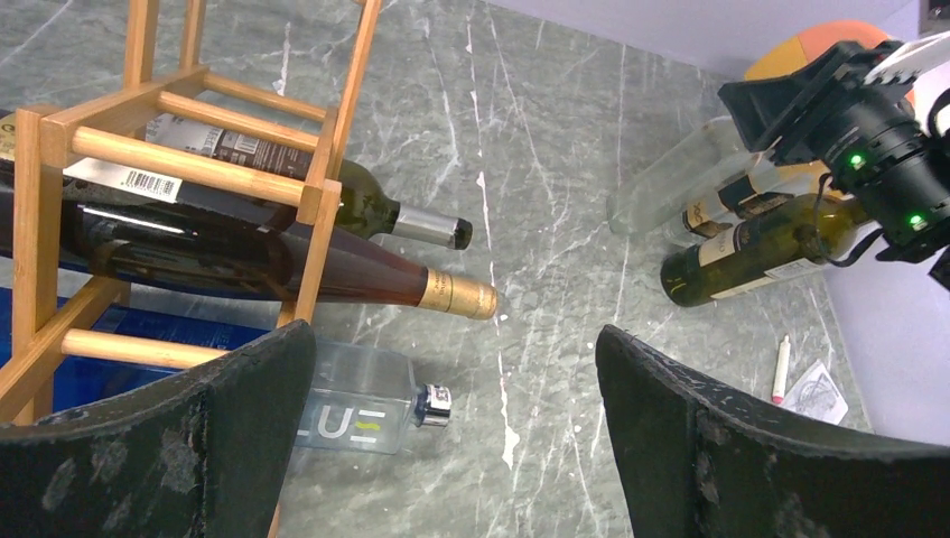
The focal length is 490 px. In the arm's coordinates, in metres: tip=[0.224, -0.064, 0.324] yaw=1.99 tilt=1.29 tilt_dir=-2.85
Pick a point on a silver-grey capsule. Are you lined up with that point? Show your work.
Silver-grey capsule: at (426, 225)
Where the gripper would land, going straight down: (338, 400)
Gap right in the picture: about 0.060 m
Gap up in the picture: about 0.150 m
Picture right, in the arm's axes = (cos(yaw), sin(yaw)) = (cos(1.99), sin(1.99)) = (-0.407, 0.913)
Picture up, in the arm's axes = (-sin(yaw), cos(yaw)) = (-0.913, -0.407)
Move = gap right * picture right + gap up * picture up = 0.060 * (-0.407, 0.913) + 0.150 * (-0.913, -0.407) = (-0.161, -0.006) m
Goal = tip + move = (0.224, -0.064) + (-0.161, -0.006) = (0.063, -0.070) m
Length of the move = sqrt((-0.161)^2 + (-0.006)^2) = 0.161 m
Lined up (within 0.02 m)? 0.161 >= 0.02, so no
